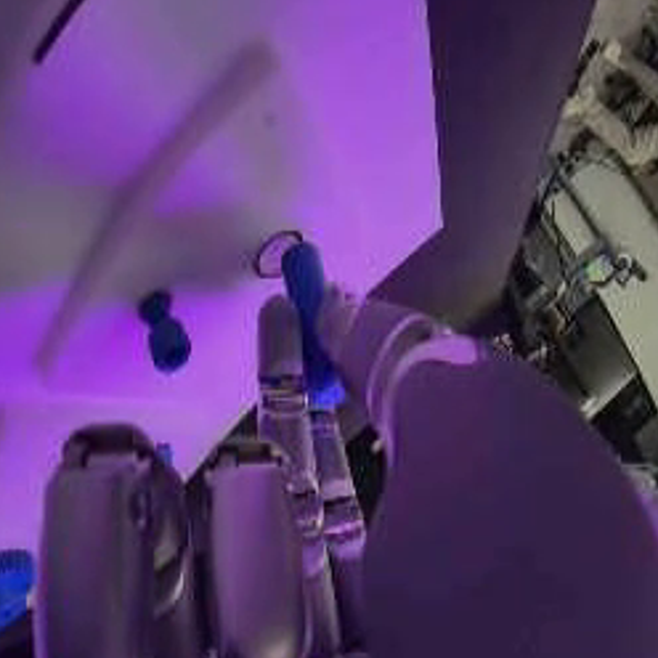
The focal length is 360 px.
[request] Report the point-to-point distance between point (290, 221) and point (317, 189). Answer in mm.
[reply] 14 mm
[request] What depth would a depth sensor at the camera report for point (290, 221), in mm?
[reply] 143 mm
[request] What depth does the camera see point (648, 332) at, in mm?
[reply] 1979 mm
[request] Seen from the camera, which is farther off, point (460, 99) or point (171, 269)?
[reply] point (460, 99)
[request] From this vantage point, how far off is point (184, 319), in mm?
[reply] 138 mm
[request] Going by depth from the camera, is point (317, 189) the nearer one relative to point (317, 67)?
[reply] no
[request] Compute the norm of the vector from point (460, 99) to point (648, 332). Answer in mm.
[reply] 2935 mm
